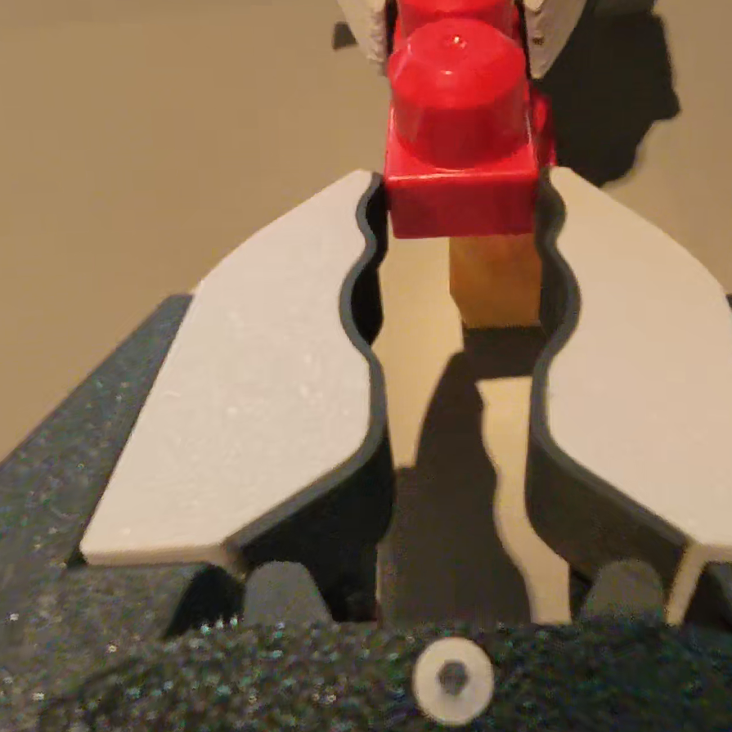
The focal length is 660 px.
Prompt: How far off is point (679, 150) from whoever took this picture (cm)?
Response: 20.4 cm, roughly.

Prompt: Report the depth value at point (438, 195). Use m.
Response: Roughly 0.127 m.

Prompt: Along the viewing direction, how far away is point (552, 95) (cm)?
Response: About 22.1 cm from the camera.

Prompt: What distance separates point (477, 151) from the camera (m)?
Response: It's about 0.119 m away.

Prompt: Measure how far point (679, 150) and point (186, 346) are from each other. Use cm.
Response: About 18.8 cm.

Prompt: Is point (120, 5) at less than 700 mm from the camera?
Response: Yep.

